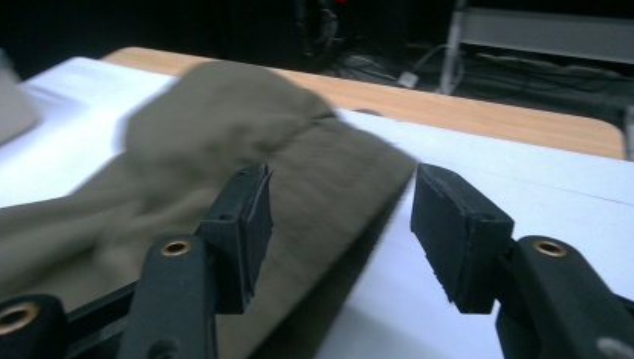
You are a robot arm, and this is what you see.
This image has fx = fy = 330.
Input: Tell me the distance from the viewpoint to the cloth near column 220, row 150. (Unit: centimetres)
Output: 22.0 centimetres
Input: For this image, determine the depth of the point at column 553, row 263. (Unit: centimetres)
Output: 6.2 centimetres
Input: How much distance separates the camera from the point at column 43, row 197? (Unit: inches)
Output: 12.6 inches
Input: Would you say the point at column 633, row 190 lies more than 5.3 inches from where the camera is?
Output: Yes
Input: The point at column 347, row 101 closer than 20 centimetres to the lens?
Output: No
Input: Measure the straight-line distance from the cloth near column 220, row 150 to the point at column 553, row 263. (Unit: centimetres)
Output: 19.5 centimetres
